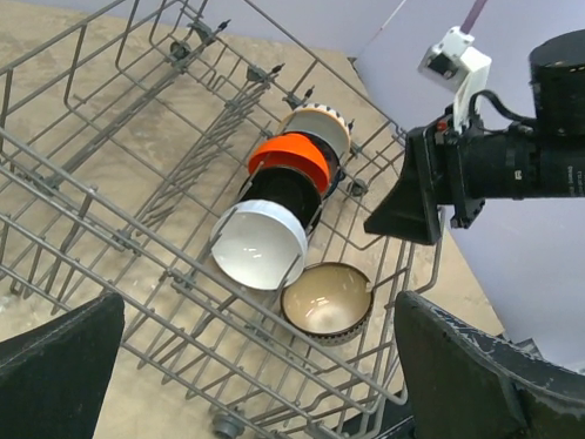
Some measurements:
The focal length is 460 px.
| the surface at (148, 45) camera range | 74.3 centimeters |
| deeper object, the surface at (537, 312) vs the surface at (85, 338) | the surface at (537, 312) |
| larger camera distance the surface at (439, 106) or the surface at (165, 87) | the surface at (439, 106) |
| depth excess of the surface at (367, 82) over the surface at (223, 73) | 30.5 centimeters |
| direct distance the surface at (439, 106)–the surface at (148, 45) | 59.0 centimeters |
